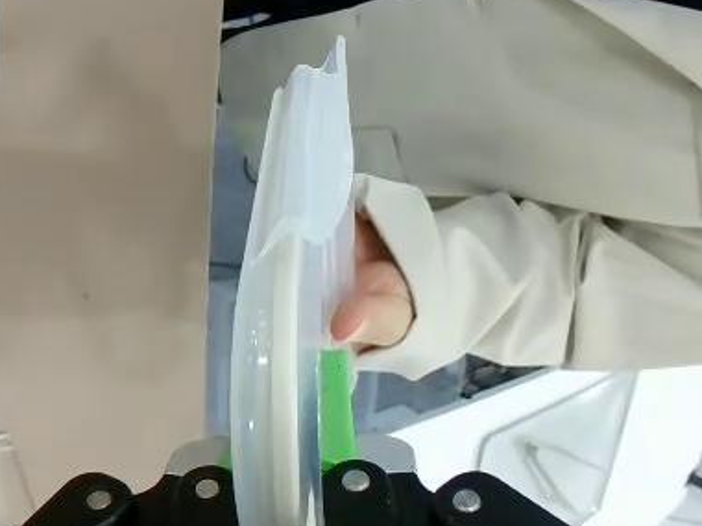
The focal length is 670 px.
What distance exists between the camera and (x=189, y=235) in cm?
47.4

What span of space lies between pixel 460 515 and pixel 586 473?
1.03m

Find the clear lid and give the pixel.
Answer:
(292, 281)

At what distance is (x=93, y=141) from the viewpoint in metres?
0.41

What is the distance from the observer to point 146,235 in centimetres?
45.4

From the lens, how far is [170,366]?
0.49 m

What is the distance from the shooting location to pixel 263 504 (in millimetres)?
106

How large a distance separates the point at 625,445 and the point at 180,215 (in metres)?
0.91

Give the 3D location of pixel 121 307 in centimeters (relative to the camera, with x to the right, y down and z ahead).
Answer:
(-16.2, 3.2, 45.5)

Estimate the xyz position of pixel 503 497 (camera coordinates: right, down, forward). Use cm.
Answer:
(2.4, 3.7, 10.0)

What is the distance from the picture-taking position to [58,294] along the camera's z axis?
0.42 meters

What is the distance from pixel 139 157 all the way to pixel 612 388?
2.684 feet

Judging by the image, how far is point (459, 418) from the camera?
29.36 inches

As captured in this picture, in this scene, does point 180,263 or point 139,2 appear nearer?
point 139,2

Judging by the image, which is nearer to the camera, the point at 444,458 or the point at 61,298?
the point at 61,298

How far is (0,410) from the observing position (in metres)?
0.41

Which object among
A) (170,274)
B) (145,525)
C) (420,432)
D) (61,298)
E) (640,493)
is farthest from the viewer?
(640,493)

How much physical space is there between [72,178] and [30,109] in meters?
0.05
